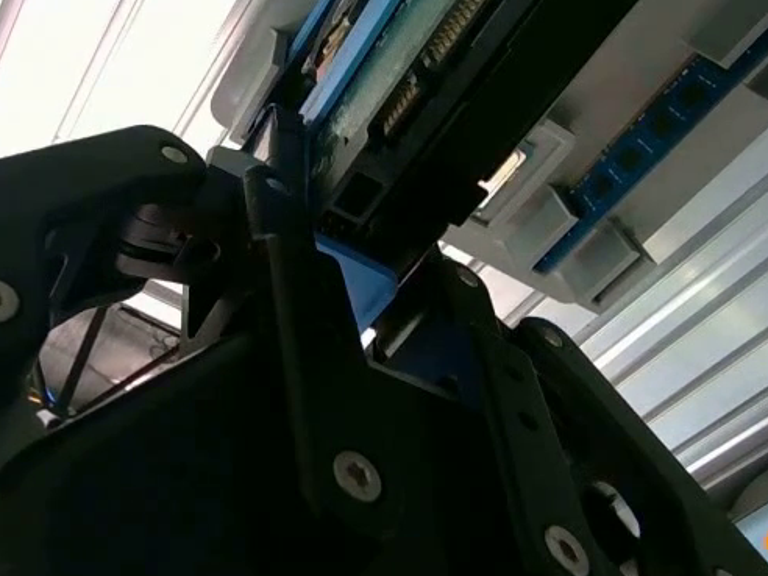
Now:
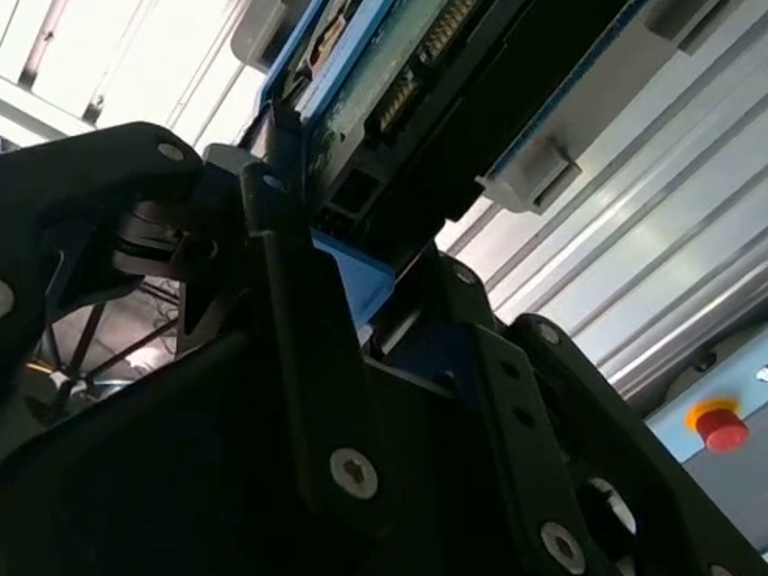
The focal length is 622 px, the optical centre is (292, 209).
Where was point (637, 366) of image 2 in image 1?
[709, 461]
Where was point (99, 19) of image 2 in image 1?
[45, 71]
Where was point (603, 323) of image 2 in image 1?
[673, 415]
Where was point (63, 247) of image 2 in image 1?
on the gripper
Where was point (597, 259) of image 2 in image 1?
[665, 349]
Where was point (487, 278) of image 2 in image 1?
hidden
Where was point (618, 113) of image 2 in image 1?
[707, 184]
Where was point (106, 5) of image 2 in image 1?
[54, 54]
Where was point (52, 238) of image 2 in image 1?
on the gripper
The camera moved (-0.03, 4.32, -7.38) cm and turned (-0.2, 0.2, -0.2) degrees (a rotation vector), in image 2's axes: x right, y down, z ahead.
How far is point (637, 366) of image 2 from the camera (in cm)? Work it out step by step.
Match in image 1: (709, 461)
Lens distortion: too large to triangulate
Estimated depth ~ 46.1 cm
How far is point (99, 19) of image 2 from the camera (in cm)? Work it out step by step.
Match in image 1: (45, 71)
Lens distortion: small
Without the rotation = (45, 71) rotated by (0.2, -0.2, 0.2) degrees = (43, 68)
Parallax in x = 43 - 99 = -56 px
Pixels from centre = 43 - 292 = -249 px
Depth = (focal length * move right - pixels from centre * move ahead) / parallax = (622 * (-0.03) - (-249) * (-7.38)) / (-56) = (-18.66 - 1837.62) / (-56) = -1856.28 / (-56) = 33.1 cm
